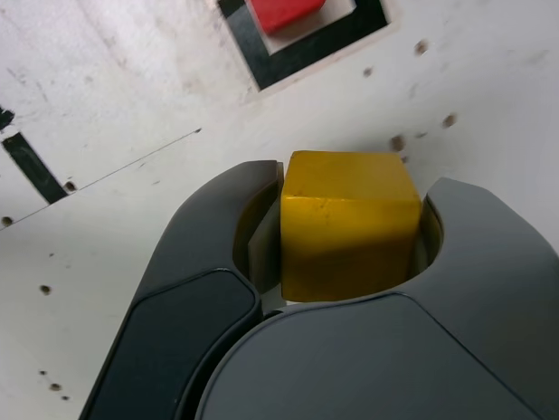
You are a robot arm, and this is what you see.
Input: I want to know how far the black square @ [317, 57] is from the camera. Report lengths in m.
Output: 0.233m.
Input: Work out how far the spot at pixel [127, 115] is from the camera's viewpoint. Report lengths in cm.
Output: 25.0cm.
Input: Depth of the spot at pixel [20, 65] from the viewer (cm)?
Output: 23.9cm.
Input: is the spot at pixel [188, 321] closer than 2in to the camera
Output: No.
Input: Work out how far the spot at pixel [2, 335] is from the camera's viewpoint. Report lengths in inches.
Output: 12.9in.
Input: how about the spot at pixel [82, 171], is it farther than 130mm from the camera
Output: Yes.
